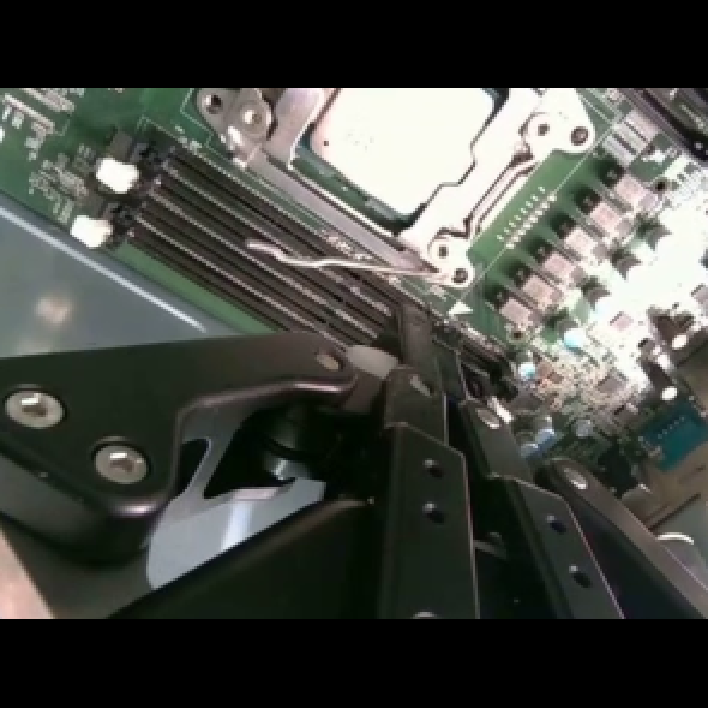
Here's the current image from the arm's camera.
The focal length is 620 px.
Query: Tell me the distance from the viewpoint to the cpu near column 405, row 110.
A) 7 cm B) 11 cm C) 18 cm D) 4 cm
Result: C
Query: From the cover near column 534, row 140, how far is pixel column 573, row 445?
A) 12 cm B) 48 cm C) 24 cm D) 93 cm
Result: A
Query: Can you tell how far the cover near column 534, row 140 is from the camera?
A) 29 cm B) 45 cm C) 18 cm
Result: C
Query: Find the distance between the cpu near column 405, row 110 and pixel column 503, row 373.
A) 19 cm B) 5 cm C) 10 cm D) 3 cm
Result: C
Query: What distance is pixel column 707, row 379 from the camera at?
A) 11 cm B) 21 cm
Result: B
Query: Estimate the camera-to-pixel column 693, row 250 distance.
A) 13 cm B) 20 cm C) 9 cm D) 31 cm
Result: B
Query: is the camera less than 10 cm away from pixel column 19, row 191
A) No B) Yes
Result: A
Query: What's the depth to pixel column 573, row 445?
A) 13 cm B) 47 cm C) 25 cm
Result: C
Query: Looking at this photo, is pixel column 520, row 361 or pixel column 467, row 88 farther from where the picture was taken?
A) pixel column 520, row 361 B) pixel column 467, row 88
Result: A
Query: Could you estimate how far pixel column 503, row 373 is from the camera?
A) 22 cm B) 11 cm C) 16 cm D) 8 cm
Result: A
